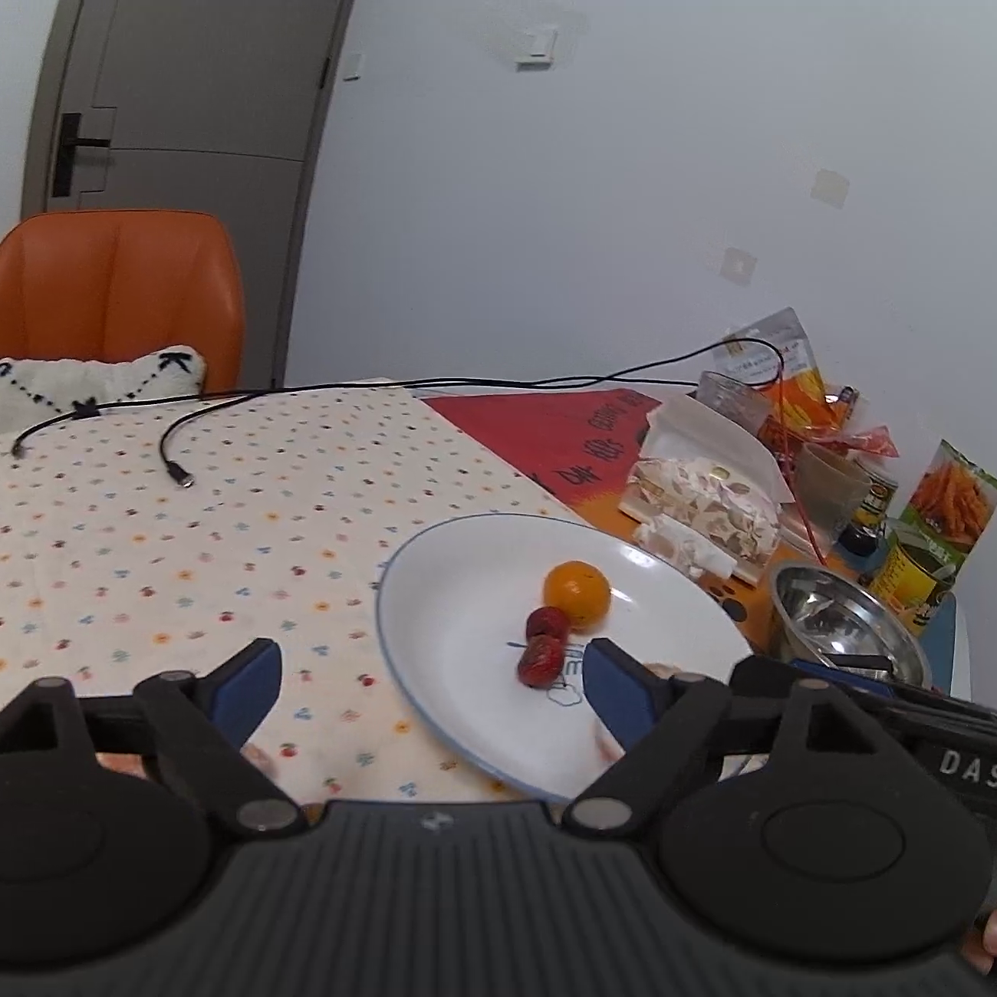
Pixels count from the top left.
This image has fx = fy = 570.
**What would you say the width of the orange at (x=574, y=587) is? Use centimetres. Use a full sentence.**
A grasp on the orange at (x=574, y=587) requires a jaw opening of about 4.0 cm.

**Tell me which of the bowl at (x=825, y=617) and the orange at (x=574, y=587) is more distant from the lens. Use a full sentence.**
Between the bowl at (x=825, y=617) and the orange at (x=574, y=587), the one lying at greater depth is the bowl.

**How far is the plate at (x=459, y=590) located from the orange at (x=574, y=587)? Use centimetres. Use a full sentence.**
The distance of the plate at (x=459, y=590) from the orange at (x=574, y=587) is about 6.3 cm.

